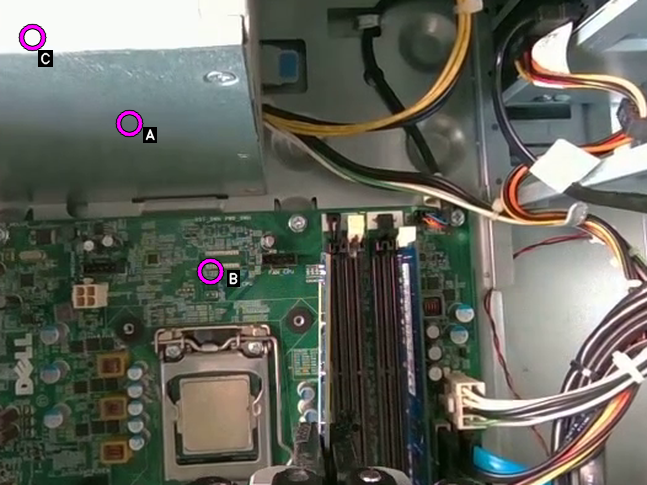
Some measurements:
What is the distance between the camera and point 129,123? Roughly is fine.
5 inches

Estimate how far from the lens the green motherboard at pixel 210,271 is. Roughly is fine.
8 inches

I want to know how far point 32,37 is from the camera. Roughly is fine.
3 inches

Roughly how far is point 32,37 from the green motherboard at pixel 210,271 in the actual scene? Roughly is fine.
6 inches

